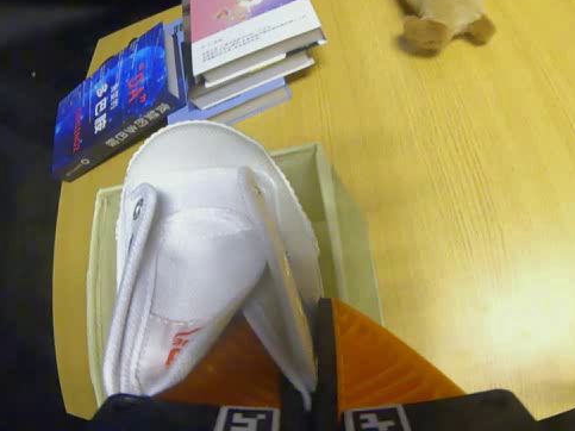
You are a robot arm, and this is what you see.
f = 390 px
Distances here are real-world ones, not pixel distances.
[request] Please determine how far apart pixel 60,323 and pixel 488,287 are.
[reply] Just about 571 mm.
[request] From the camera's point of view, is pixel 497,197 more than 200 mm away?
[reply] yes
[request] How far does the camera sit from pixel 379,125?
[reply] Estimated at 418 mm.
[request] how far away is pixel 488,287 from the camera in this shot
[reply] Its depth is about 336 mm.
